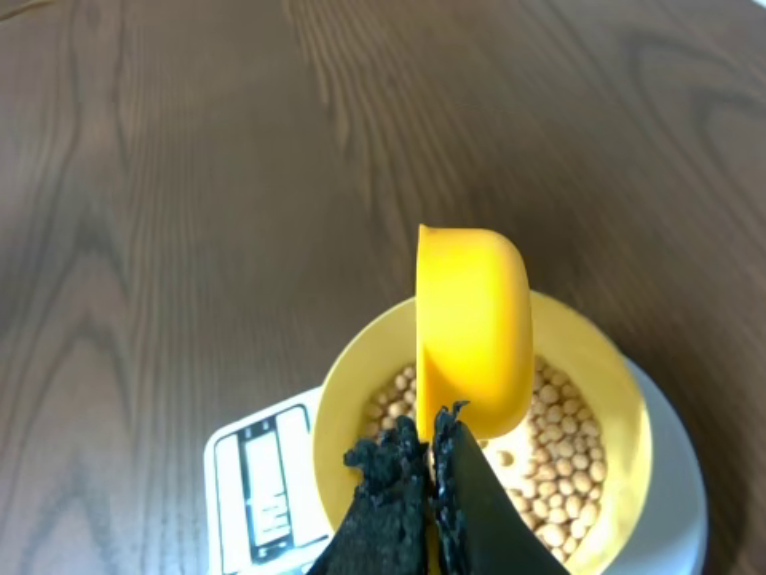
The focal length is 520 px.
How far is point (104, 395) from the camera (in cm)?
32.2
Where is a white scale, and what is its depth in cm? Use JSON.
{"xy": [268, 532], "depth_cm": 23.9}
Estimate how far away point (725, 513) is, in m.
0.223
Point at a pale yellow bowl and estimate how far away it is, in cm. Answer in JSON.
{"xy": [573, 345], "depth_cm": 20.4}
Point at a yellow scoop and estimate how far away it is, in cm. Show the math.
Position in the image: (474, 341)
Edge pixels: (417, 333), (530, 333)
Size in pixels = 530 − 417 = 113 px
Real size ≈ 2.9 cm
Depth = focal length × real size / size in pixels = 520 × 2.9 / 113 = 13.3 cm
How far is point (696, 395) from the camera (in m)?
0.253
